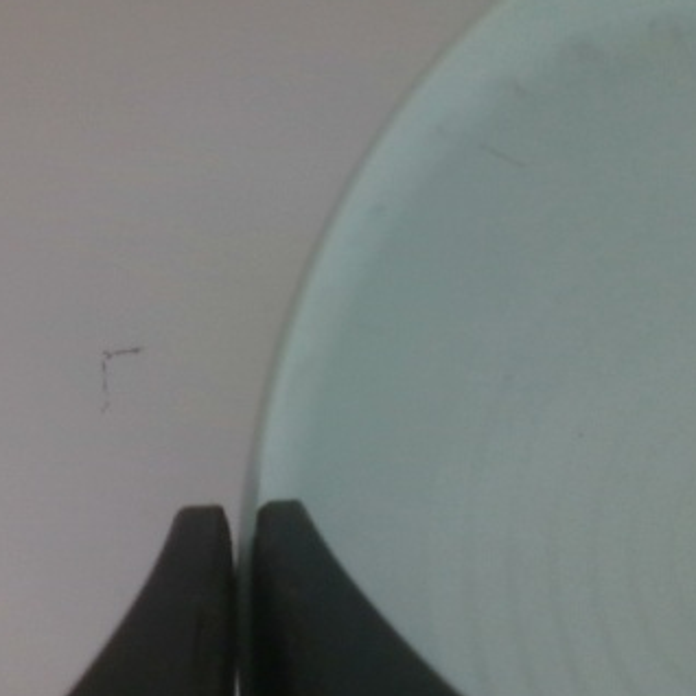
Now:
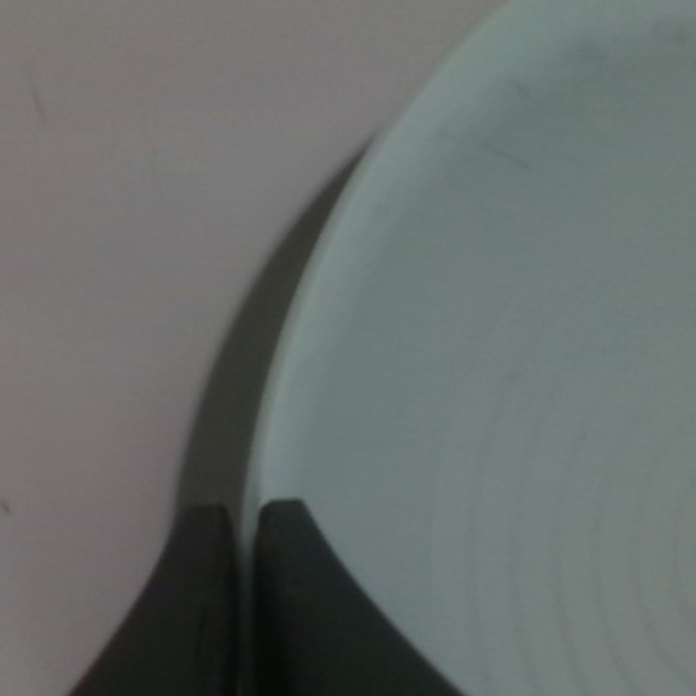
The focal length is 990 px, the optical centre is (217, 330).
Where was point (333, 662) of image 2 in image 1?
on the gripper
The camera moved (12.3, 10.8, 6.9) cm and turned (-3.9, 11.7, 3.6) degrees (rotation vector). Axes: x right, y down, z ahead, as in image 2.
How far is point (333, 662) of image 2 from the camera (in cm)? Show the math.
Same point in image 1: it moves with the camera, so can't triangulate
Depth ≈ 8.2 cm
